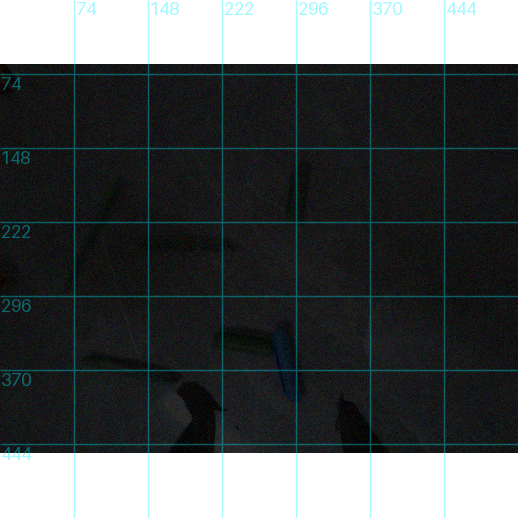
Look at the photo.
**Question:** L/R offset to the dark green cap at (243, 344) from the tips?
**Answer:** left: 2.6 cm

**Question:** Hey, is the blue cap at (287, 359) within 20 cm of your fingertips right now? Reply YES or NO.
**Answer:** YES

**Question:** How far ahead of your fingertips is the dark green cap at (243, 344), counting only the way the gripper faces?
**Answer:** 12.1 cm

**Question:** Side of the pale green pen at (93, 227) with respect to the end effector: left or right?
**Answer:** left

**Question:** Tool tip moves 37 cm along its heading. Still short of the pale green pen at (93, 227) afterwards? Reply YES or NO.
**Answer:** NO

